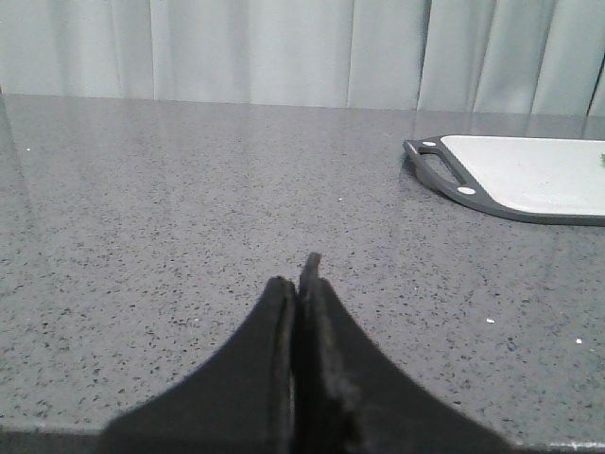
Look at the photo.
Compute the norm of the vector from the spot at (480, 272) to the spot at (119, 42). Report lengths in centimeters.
Somewhere around 65.9 cm.
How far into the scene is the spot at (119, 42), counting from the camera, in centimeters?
Roughly 73.0 cm from the viewpoint.
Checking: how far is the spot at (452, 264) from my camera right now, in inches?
The camera is 12.2 in from the spot at (452, 264).
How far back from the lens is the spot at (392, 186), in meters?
About 0.436 m from the camera.
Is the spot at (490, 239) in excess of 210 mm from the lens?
Yes.
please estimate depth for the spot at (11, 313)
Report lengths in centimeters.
Somewhere near 24.8 cm.
